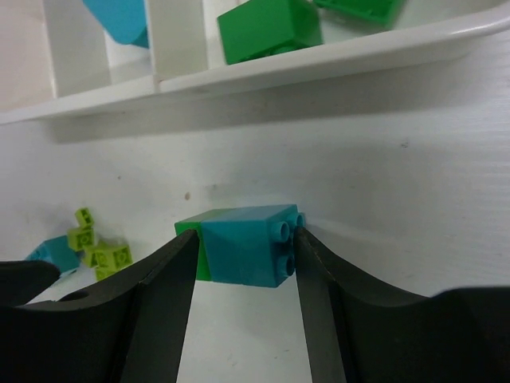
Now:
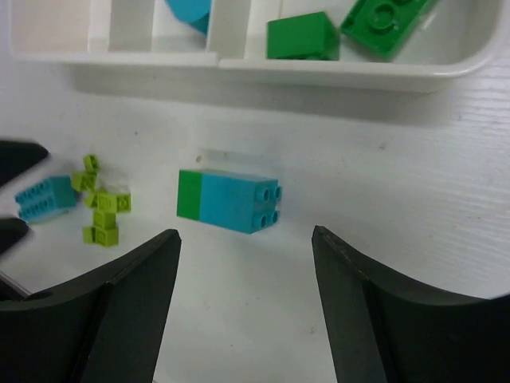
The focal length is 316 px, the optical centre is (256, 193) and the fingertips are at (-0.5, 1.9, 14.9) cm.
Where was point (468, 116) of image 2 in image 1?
out of view
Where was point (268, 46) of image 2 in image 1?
[225, 49]
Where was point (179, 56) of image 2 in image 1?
[122, 87]
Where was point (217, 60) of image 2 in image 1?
[156, 83]
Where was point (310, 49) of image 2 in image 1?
[278, 39]
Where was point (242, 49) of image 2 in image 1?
[205, 58]
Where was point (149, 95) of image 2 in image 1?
[122, 133]
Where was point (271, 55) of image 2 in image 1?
[231, 59]
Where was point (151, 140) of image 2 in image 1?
[136, 184]
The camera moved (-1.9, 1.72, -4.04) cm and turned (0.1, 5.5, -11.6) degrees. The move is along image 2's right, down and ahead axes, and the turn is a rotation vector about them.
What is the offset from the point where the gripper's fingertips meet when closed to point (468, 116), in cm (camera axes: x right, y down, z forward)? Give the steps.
Same point in image 1: out of view, so can't triangulate
Depth by eye: about 15.4 cm
Right of the camera: about 10.5 cm
Down from the camera: about -3.8 cm
From the fingertips = (right, down, depth) - fingertips = (10.5, -3.8, 15.4) - (-0.5, 1.9, 14.9) = (11.0, -5.7, 0.5) cm
If I closed now, would that point be between the fingertips? no
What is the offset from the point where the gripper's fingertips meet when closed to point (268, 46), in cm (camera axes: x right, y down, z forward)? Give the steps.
Same point in image 1: (225, 49)
Lens distortion: small
With the camera's turn undone = (225, 49) rotated by (-0.1, -5.5, 11.6) degrees = (224, 42)
Parallax in x = 224 - 268 = -44 px
Pixels from centre = 224 - 256 = -32 px
Depth = (focal length * move right - pixels from centre * move ahead) / parallax = (316 * (-1.9) - (-32) * (-4.04)) / (-44) = (-600.4 - 129.28) / (-44) = -729.68 / (-44) = 16.6 cm
Right of the camera = (x - centre x) * depth / focal length = (268 - 256) * 16.6 / 316 = 0.6 cm
Down from the camera = (y - centre y) * depth / focal length = (46 - 193) * 16.6 / 316 = -7.7 cm
From the fingertips = (right, down, depth) - fingertips = (0.6, -7.7, 16.6) - (-0.5, 1.9, 14.9) = (1.1, -9.6, 1.7) cm
If I closed now, would that point be between the fingertips? no
